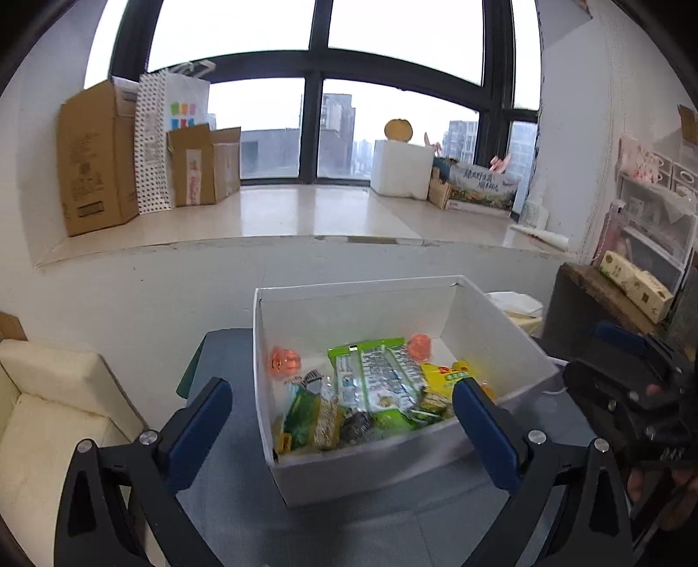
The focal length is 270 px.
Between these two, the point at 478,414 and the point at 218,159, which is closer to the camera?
the point at 478,414

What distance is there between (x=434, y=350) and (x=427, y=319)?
0.056m

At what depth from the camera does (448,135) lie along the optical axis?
0.873 metres

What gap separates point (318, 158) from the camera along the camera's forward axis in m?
0.867

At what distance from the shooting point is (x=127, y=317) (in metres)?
0.427

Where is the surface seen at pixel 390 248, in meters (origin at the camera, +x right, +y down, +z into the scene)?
(0.081, -0.094, 0.458)

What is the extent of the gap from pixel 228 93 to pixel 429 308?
3.099ft

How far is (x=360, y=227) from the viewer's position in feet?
1.598

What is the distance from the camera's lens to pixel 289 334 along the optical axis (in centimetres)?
34.0

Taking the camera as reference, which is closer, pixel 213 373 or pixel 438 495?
pixel 438 495

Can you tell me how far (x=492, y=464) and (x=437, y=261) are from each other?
0.459m

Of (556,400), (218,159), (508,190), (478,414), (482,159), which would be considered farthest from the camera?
(482,159)

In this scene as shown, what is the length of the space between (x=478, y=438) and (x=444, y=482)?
21.1cm

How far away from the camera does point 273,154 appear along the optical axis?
0.827m

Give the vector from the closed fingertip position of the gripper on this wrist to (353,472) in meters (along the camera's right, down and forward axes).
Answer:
(0.007, 0.088, 0.036)

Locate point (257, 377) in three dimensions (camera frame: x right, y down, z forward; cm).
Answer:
(-6.8, 5.9, 19.7)

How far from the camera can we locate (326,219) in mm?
517

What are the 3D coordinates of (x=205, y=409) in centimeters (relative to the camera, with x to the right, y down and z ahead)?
(-5.1, 3.9, 8.3)

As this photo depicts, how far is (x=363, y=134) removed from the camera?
843mm

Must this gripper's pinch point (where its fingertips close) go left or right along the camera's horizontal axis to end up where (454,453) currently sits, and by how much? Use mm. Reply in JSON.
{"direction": "right", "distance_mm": 112}

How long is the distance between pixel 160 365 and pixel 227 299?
0.272m

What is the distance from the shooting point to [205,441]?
0.080 meters

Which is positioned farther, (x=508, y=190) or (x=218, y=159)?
(x=508, y=190)

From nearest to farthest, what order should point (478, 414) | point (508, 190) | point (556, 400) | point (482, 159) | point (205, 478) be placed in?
point (478, 414)
point (205, 478)
point (556, 400)
point (508, 190)
point (482, 159)

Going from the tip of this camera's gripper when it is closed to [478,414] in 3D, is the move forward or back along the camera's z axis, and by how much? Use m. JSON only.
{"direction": "back", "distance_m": 0.046}

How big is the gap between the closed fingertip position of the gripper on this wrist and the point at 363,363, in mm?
211

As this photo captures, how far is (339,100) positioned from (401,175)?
37.6cm
